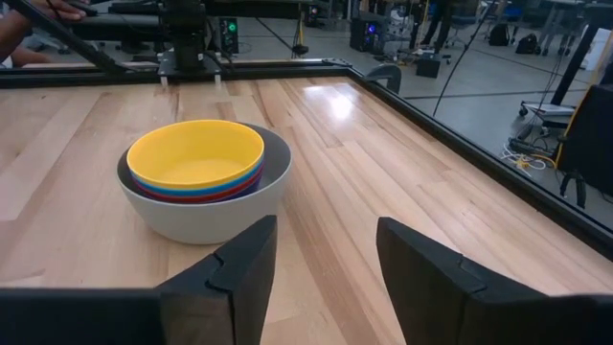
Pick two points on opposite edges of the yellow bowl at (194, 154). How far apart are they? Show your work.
Actual size ≈ 11.4 cm
Edges: (127, 161), (264, 147)
Apparent size = √((264 - 127)² + (161 - 147)²) = 138 px
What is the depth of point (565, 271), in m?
0.28
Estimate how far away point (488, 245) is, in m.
0.30
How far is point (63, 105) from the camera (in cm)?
52.7
